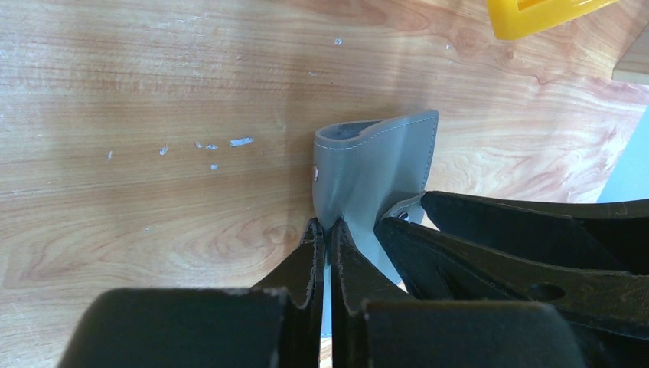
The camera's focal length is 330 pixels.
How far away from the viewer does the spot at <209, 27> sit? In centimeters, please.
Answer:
10.0 cm.
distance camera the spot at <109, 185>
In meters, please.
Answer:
The spot at <109, 185> sits about 0.102 m away.
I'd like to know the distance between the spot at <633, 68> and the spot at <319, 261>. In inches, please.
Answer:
Looks like 15.1 in.
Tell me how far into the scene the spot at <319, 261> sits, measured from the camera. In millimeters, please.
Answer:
Estimated at 97 mm.
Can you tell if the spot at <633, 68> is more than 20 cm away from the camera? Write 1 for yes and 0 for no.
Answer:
1
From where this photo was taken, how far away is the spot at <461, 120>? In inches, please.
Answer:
Approximately 7.9 in.
